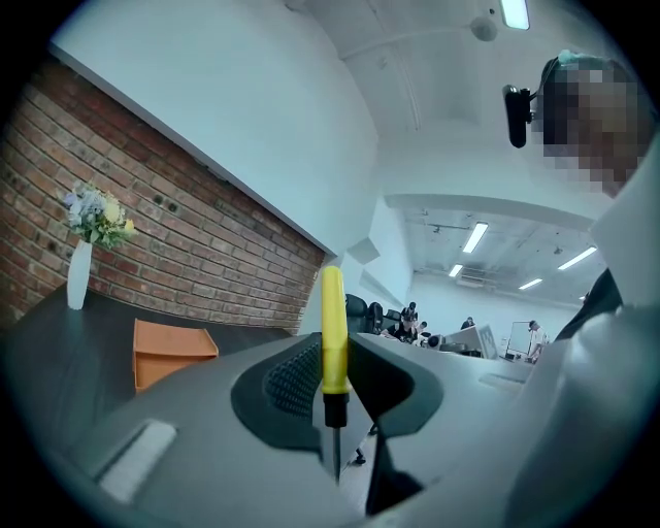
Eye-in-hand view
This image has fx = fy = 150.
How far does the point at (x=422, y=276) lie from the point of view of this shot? 523.3 cm
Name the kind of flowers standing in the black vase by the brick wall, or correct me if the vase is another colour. The vase is white, not black.
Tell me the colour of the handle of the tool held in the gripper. Yellow.
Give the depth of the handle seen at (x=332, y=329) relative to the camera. 10.8 cm
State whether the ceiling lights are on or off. They are on.
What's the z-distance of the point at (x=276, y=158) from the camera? 66.9 cm
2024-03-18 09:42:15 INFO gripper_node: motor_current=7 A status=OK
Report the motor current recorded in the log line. The recorded motor current is 7 A.
